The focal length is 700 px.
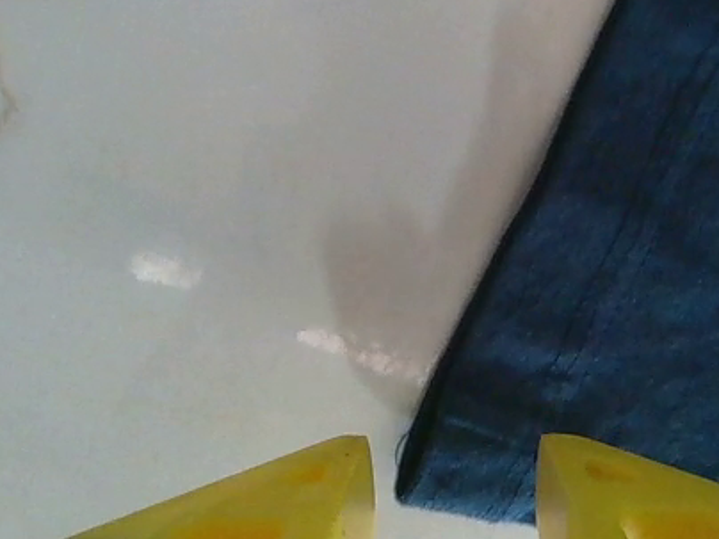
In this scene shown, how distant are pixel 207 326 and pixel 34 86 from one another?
4.7cm

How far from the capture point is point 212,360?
12.9cm

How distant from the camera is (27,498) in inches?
5.54

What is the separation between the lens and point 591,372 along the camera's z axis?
12.5 cm

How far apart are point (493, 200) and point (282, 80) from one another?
0.040 meters

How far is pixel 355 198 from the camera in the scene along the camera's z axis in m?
0.117

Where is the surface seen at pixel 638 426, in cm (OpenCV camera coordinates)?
(5.2, 2.9, 12.9)

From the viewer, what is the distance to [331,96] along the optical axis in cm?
11.1

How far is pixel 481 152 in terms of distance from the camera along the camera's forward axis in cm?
11.3

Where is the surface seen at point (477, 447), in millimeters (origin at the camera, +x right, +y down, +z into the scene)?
(22, 33, 133)

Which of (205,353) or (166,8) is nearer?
(166,8)

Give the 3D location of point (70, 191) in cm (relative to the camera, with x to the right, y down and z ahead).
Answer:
(-4.6, -1.3, 11.8)

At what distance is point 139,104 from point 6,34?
21mm

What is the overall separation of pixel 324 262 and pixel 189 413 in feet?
0.126

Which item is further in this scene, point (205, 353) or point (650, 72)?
point (205, 353)

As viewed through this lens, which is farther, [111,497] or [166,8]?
[111,497]

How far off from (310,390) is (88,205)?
0.049m

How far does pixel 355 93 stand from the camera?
0.110m

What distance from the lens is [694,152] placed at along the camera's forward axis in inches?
4.31

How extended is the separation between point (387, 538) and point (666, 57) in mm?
104

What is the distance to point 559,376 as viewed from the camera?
0.414 feet
